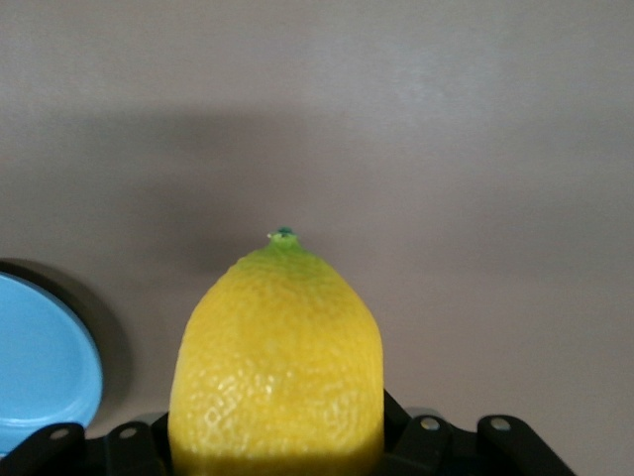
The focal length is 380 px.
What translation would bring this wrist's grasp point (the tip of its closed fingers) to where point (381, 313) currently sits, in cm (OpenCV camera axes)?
(6.8, 0.8, 18.7)

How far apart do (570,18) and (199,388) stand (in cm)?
34.3

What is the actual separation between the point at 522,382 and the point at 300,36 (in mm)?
375

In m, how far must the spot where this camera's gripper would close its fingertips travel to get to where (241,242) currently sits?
0.182

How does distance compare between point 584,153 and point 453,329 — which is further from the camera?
point 453,329

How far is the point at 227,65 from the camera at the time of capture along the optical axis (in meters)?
0.283

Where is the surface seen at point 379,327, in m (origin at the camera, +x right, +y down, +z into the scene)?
(0.056, 0.082, 0.355)

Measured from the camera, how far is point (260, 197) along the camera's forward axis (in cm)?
31.5

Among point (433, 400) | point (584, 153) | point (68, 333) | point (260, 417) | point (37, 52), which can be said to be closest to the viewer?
point (260, 417)

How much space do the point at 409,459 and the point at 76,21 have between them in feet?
1.108

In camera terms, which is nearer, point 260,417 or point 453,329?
point 260,417

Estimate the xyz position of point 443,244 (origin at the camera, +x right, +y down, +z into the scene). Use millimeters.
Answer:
(107, 4, 331)

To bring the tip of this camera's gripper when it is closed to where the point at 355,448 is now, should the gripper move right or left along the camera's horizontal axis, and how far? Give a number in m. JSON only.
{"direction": "right", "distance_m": 0.019}

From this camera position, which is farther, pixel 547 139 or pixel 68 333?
pixel 68 333

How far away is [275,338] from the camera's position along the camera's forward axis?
0.089 metres

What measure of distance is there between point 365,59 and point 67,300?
1.069 ft

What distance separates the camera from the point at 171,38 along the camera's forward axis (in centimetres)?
27.6

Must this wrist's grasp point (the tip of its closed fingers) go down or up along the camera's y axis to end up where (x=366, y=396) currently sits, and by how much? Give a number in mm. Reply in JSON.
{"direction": "up", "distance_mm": 21}

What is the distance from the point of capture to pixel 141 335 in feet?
1.160

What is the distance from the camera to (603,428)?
15.70 inches

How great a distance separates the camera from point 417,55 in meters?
0.282

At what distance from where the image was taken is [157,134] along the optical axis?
0.297 meters

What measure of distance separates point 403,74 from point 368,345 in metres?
0.245

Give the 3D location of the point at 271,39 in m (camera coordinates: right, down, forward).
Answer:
(-0.035, -0.146, 0.277)

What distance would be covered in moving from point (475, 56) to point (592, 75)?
9.2cm

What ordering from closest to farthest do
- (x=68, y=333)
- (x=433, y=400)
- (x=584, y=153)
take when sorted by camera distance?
1. (x=584, y=153)
2. (x=68, y=333)
3. (x=433, y=400)

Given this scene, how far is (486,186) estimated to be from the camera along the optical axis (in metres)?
0.315
